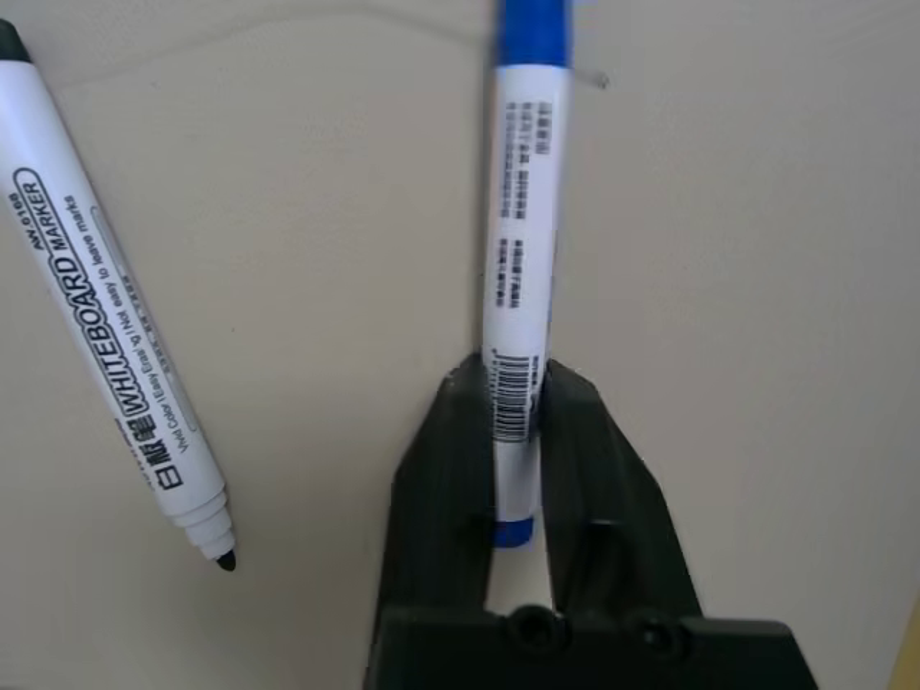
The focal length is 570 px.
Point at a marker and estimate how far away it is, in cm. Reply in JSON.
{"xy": [46, 190], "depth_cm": 10.5}
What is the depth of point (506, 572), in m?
0.15
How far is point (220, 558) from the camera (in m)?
0.14
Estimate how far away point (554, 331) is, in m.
0.13
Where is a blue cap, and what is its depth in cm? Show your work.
Pixel: (535, 35)
Edge pixels: (499, 32), (569, 33)
Size in the image = √((569 - 499)² + (33 - 32)²) = 70 px
Real size ≈ 1.3 cm
Distance from the camera = focal length · real size / size in the image = 570 · 1.3 / 70 = 10.6 cm
